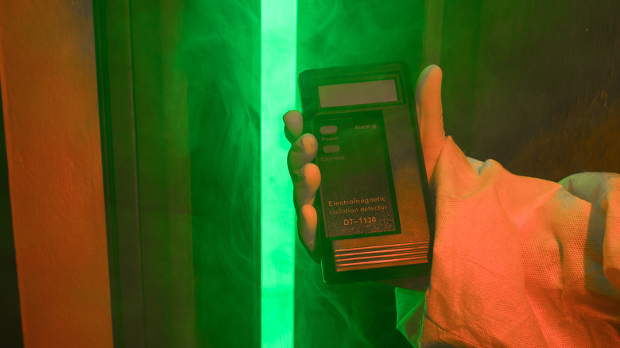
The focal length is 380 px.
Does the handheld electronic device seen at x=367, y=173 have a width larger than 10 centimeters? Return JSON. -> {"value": false}
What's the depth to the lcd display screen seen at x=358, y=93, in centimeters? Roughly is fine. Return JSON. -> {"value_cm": 23}
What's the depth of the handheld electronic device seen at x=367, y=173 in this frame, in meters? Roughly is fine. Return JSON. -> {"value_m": 0.22}
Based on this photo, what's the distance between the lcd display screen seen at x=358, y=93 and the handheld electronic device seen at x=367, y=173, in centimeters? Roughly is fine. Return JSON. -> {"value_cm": 5}
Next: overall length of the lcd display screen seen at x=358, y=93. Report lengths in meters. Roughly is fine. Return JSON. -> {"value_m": 0.05}
